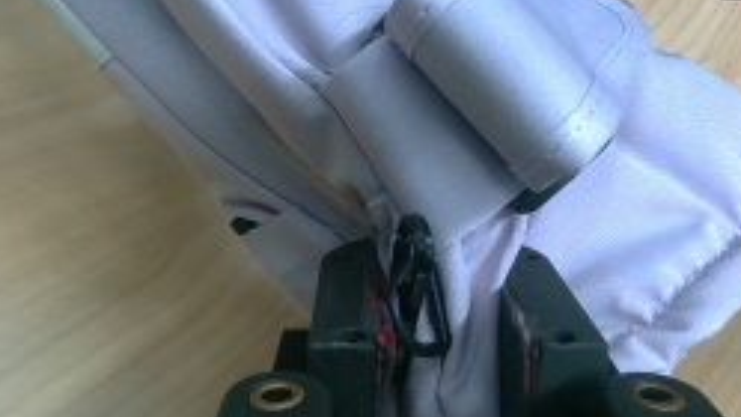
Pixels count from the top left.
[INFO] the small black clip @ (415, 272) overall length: 1.8 centimeters
